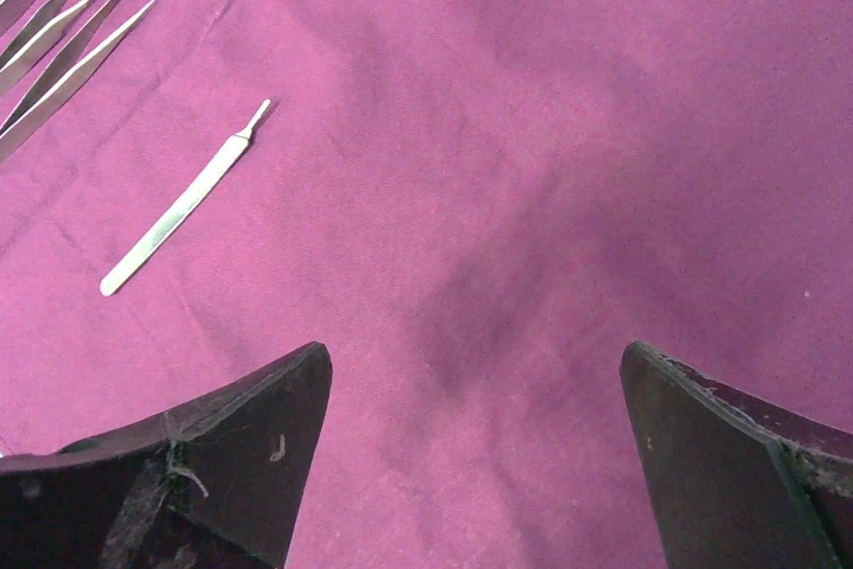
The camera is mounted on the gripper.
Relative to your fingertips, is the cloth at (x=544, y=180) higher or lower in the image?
higher

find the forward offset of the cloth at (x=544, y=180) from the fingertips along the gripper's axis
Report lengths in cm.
9.2 cm

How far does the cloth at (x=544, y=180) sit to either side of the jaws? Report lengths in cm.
2.9 cm to the right

